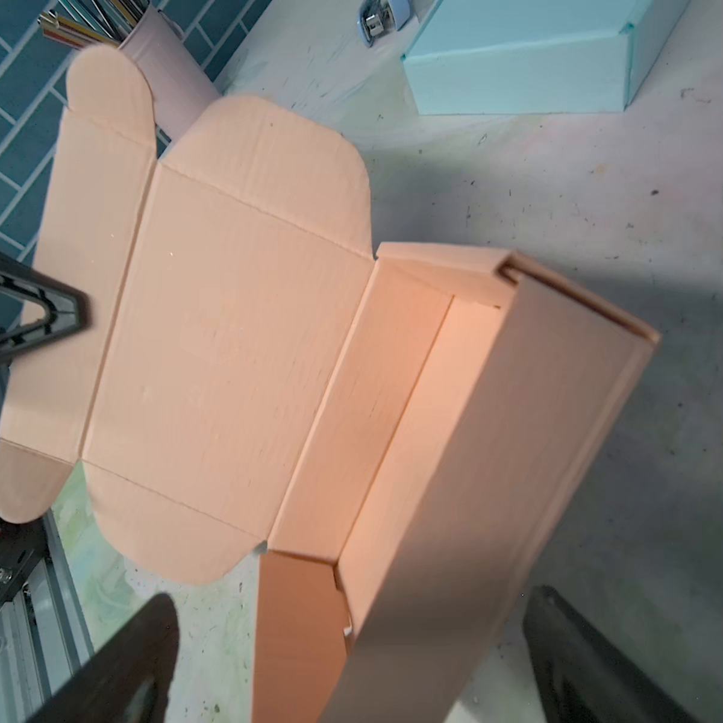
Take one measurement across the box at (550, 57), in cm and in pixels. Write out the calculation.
True span ~ 15.3 cm
Edges: (404, 57), (657, 57)
Span in the image = 657 - 404 = 253 px
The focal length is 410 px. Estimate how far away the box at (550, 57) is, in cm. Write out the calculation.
Distance from the camera = focal length * true span / span in the image = 410 * 15.3 / 253 = 24.8 cm
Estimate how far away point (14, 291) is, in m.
0.175
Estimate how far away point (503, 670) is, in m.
0.163
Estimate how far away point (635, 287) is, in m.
0.195
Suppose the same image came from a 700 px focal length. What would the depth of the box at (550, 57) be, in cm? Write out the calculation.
Distance from the camera = focal length * true span / span in the image = 700 * 15.3 / 253 = 42.3 cm
